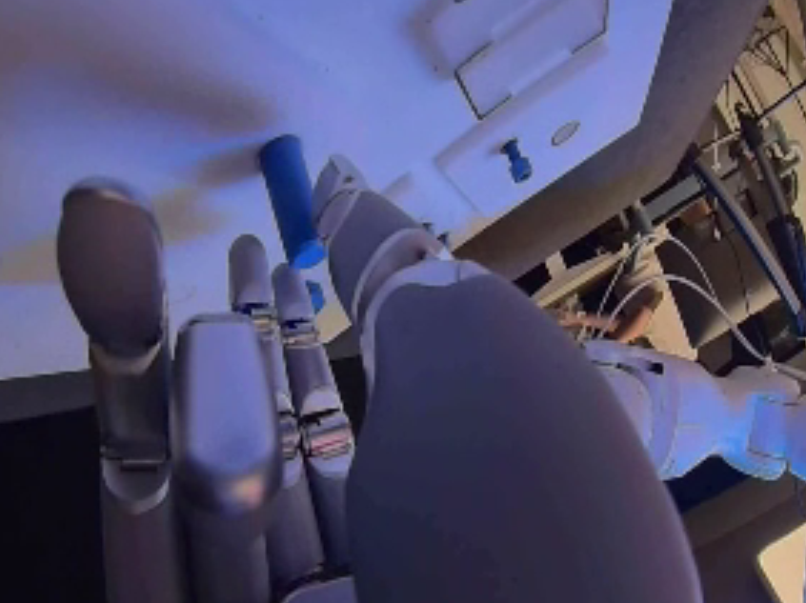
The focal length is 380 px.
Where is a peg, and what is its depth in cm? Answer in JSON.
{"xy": [290, 195], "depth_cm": 12.6}
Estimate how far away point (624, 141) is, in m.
0.318
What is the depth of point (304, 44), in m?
0.110
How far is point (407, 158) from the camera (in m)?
0.198
